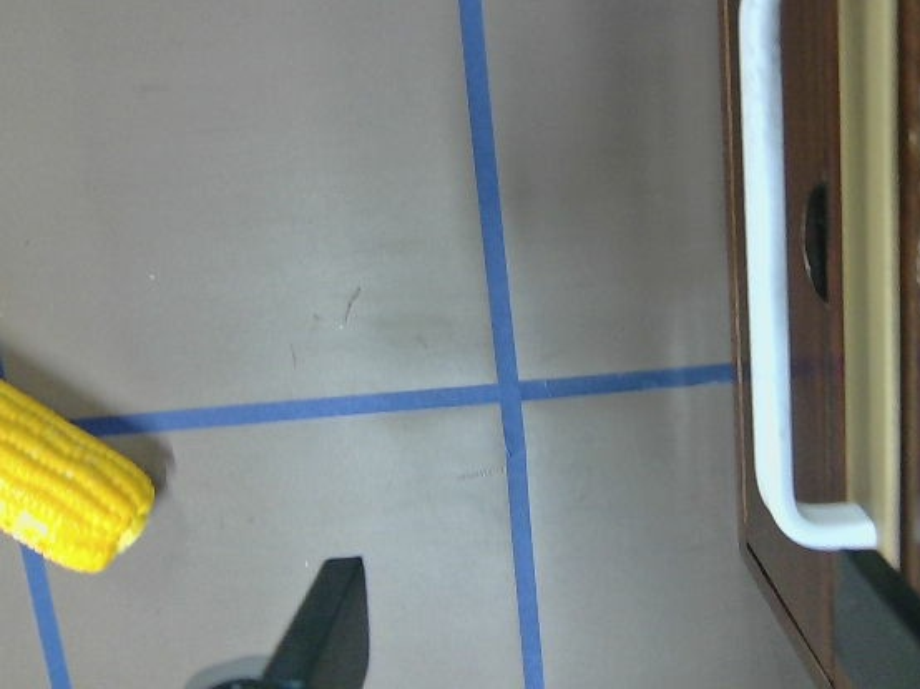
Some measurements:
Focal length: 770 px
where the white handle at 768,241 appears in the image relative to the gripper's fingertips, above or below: Above.
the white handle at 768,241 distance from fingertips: 98 mm.
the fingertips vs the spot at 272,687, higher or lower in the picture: Higher.
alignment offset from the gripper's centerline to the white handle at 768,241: 49 mm right / 66 mm up.
